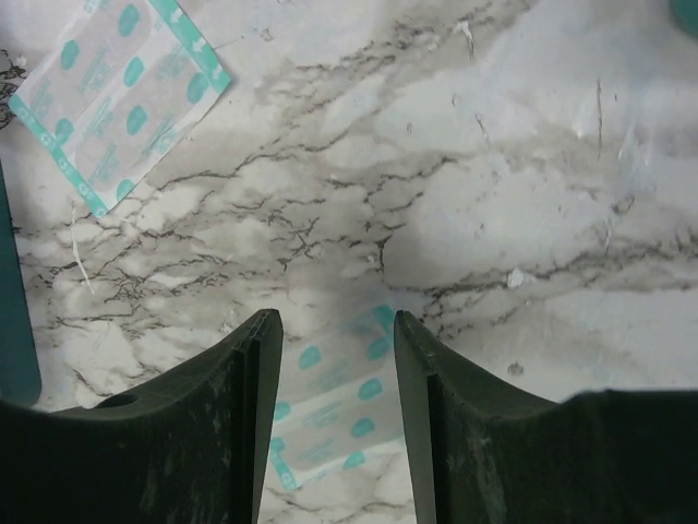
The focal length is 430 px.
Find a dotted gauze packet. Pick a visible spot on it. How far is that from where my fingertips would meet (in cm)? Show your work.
Where the fingertips would meet: pixel (335, 321), depth: about 14.9 cm
Dotted gauze packet: pixel (132, 75), depth: about 17.3 cm
Forward = object depth - fingertip depth = 17.3 - 14.9 = 2.4 cm
Right of the fingertips: about -8.4 cm
Down from the fingertips: about -9.7 cm
Distance = sqrt(forward^2 + right^2 + down^2) = sqrt(2.4^2 + (-8.4)^2 + (-9.7)^2) = 13.1 cm
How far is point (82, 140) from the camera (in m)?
0.18
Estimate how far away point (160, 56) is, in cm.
16.9
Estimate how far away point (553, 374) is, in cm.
16.8
